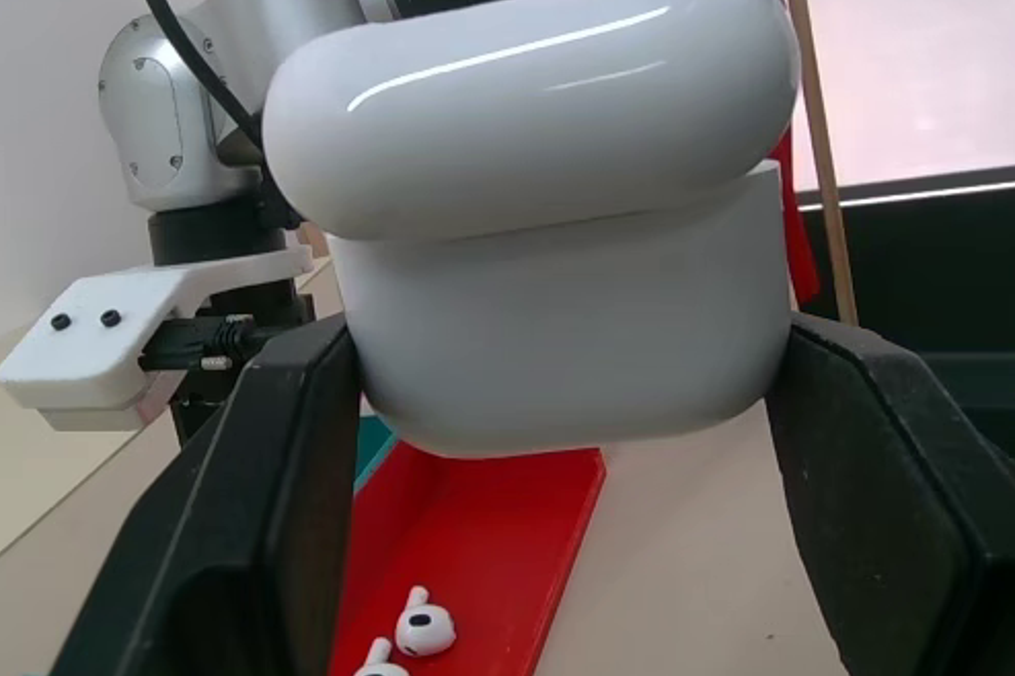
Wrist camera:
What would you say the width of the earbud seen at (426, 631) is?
Probably around 1.7 centimetres.
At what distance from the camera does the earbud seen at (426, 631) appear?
24.2 centimetres.
